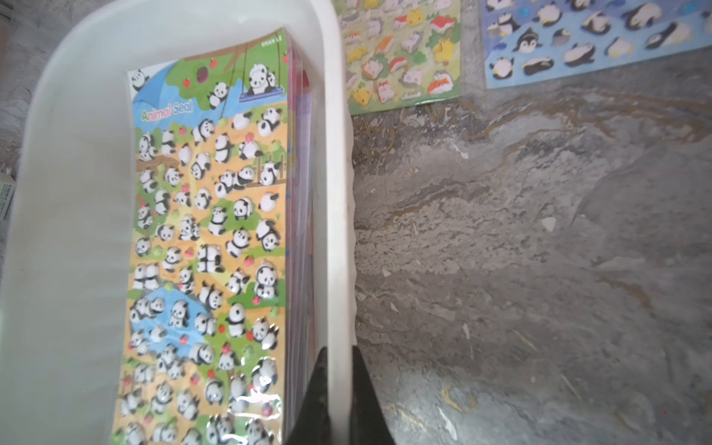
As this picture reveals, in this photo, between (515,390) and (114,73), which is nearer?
(515,390)

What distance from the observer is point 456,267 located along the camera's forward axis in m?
0.125

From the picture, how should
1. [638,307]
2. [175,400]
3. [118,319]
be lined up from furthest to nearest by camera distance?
[118,319] > [175,400] > [638,307]

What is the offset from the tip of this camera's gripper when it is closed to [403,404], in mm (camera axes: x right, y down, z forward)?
(30, 37, 32)

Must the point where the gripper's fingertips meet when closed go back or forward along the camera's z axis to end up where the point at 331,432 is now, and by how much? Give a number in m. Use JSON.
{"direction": "back", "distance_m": 0.032}

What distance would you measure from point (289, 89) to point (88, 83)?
0.112 metres

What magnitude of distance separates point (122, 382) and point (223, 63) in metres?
0.162

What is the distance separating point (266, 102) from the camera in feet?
0.374

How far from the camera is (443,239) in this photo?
0.129 m

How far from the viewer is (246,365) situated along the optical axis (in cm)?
10.8

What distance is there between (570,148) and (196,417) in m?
0.206

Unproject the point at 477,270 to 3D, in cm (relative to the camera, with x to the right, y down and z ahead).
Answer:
(6.5, 2.3, 12.2)

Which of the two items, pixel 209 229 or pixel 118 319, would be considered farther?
pixel 118 319

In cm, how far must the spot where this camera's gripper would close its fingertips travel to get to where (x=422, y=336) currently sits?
5.1

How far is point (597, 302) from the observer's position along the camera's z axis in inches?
4.08

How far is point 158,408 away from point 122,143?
0.443ft

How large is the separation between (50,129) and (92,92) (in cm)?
2.6

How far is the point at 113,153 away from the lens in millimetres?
141

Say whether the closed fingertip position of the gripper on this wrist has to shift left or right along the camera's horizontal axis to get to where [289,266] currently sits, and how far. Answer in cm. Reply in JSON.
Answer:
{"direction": "left", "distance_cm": 2.4}

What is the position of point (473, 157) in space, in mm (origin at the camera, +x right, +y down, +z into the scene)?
(66, -30, 127)

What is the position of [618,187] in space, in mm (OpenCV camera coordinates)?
(115, -13, 105)

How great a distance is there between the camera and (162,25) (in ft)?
0.423

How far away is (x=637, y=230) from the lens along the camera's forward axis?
101 millimetres

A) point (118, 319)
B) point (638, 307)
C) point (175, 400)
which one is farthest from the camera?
point (118, 319)

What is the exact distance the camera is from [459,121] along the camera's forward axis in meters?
0.132

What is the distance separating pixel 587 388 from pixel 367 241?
0.110 metres

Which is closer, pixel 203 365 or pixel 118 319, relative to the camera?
pixel 203 365
